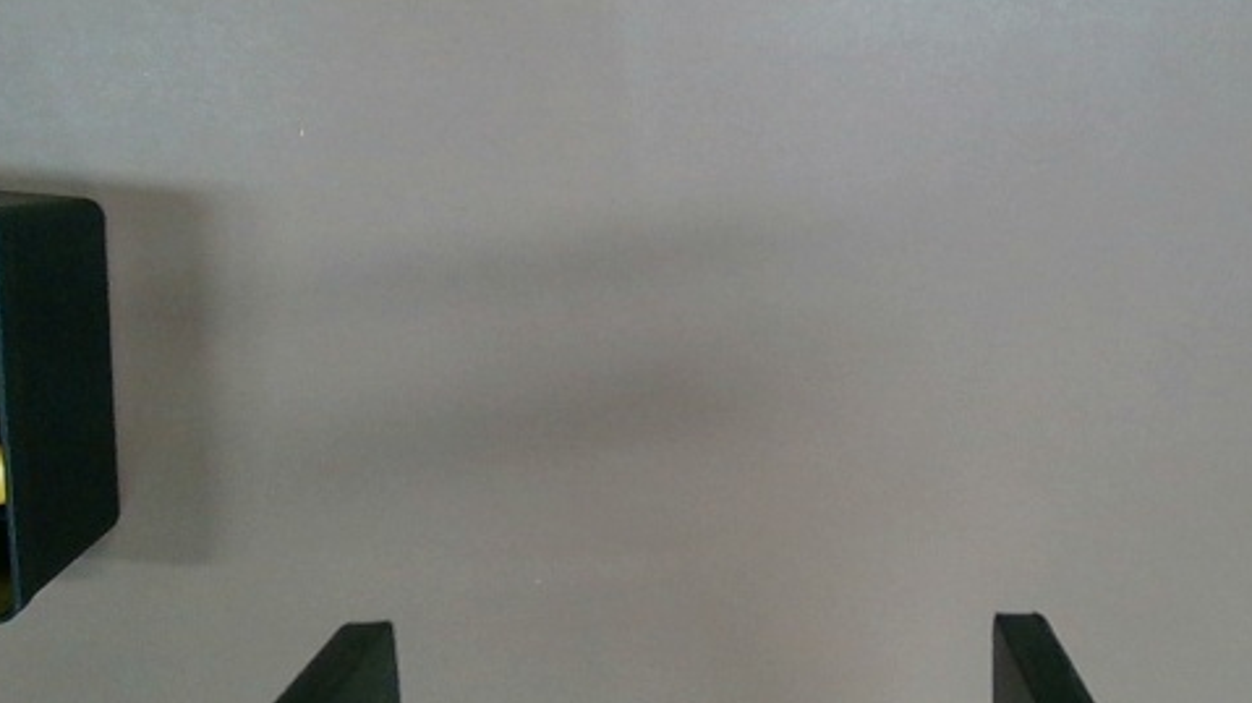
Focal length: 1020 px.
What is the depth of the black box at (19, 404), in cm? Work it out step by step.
Real size ≈ 23.3 cm
Opposite edges: (19, 194), (19, 610)
Size in the image = 610 − 194 = 416 px
Depth = focal length × real size ÷ size in the image = 1020 × 23.3 ÷ 416 = 57.1 cm
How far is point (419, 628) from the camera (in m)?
0.68
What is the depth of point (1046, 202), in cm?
60.9
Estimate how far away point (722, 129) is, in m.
0.61
